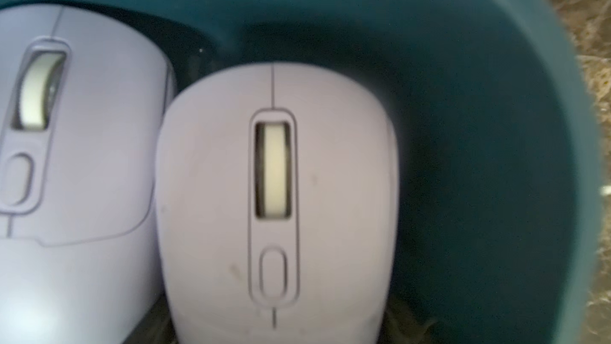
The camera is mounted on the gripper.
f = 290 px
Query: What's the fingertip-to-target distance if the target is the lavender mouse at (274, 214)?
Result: Approx. 5.0 cm.
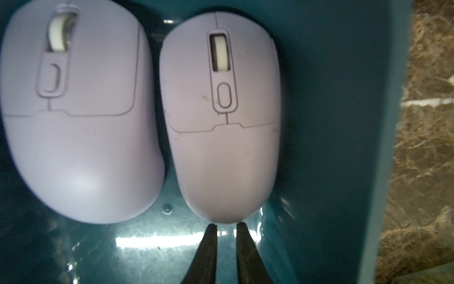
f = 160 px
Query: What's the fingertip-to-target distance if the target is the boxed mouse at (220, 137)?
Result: Approx. 5.7 cm.
